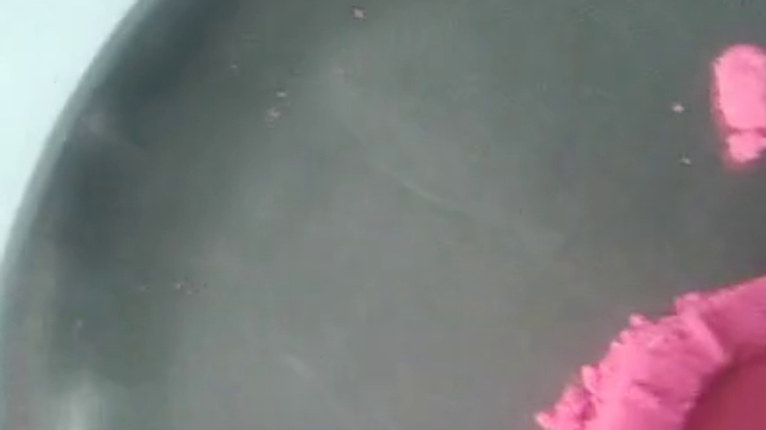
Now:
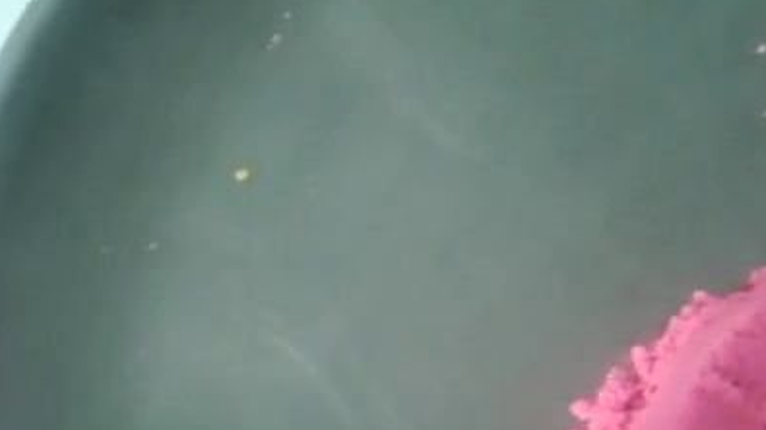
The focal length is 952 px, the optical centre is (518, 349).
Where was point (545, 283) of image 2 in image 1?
[501, 311]
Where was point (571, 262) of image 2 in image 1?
[521, 292]
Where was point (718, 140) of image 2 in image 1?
[643, 185]
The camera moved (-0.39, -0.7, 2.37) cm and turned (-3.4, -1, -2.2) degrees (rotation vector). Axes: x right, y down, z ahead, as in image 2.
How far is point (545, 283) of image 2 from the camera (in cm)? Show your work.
Match in image 1: (501, 311)
Lens distortion: small
Without the rotation = (501, 311) rotated by (3.4, 1, 2.2) degrees = (520, 254)
Disparity in y = 254 - 283 = -29 px
Pixels from centre = 254 - 349 = -95 px
Depth = (focal length * move down - pixels from centre * move ahead) / disparity = (952 * (-0.7) - (-95) * 2.37) / (-29) = (-666.4 - (-225.15)) / (-29) = -441.25 / (-29) = 15.2 cm
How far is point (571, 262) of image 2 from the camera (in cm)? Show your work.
Match in image 1: (521, 292)
Lens distortion: small
Without the rotation = (521, 292) rotated by (3.4, 1, 2.2) degrees = (541, 236)
Disparity in x = 541 - 571 = -30 px
Pixels from centre = 541 - 518 = 23 px
Depth = (focal length * move right - pixels from centre * move ahead) / disparity = (952 * (-0.39) - 23 * 2.37) / (-30) = (-371.28 - 54.51) / (-30) = -425.79 / (-30) = 14.2 cm
